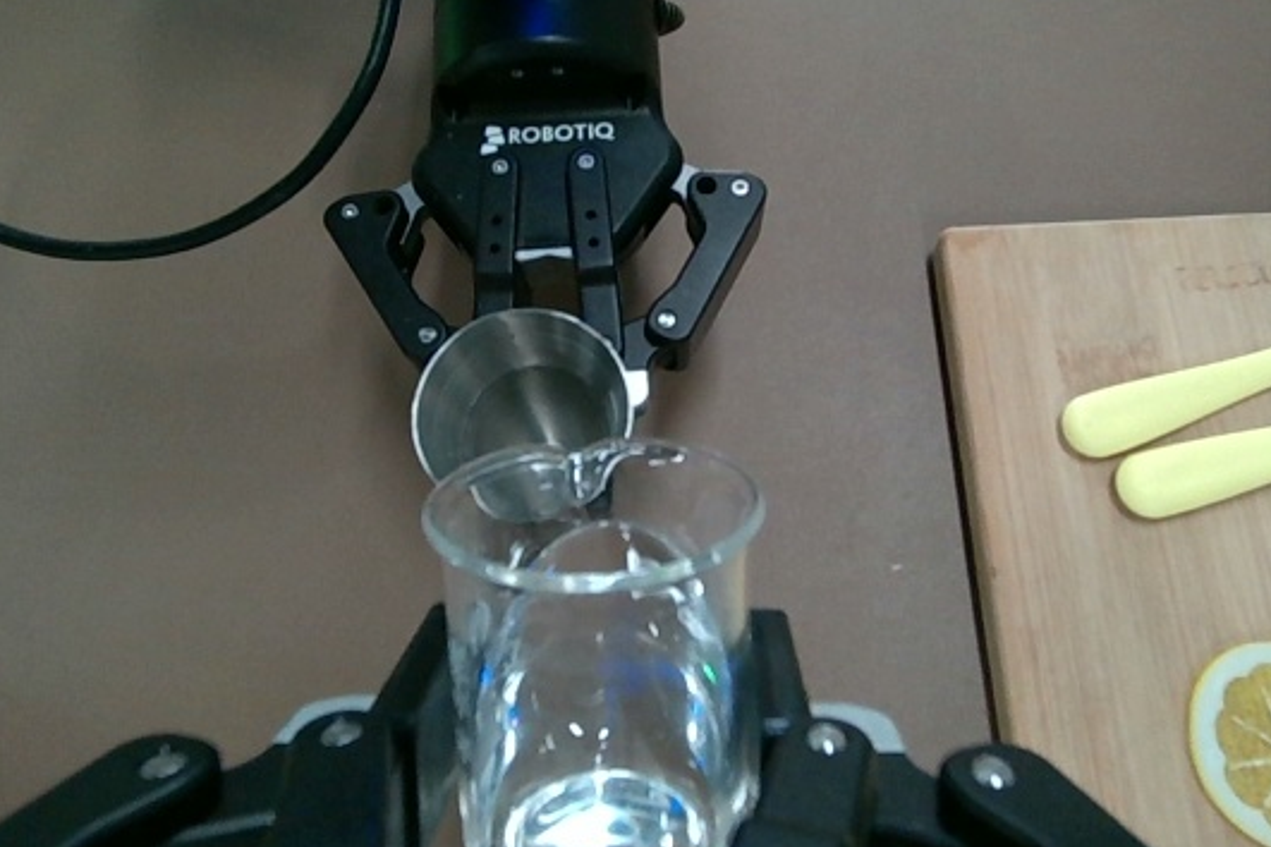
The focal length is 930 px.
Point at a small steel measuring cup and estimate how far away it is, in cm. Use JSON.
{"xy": [527, 412], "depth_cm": 22.8}
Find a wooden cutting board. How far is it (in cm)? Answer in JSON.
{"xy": [1051, 537], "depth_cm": 30.5}
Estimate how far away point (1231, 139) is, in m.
0.38
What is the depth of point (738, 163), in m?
0.38
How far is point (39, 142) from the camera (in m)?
0.41
